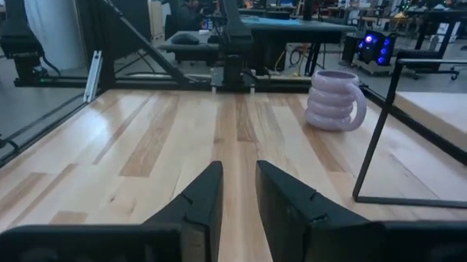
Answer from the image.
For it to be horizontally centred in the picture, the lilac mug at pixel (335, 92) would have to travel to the left.
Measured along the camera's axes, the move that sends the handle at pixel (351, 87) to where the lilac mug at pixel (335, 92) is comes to 20 millimeters to the left, 6 millimeters down and 18 millimeters forward.
